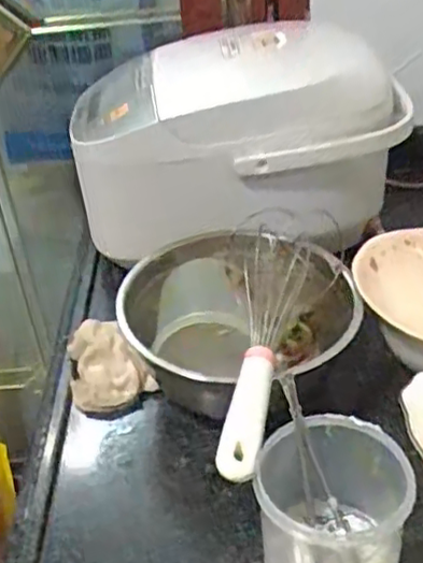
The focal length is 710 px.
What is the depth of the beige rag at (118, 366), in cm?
68.8
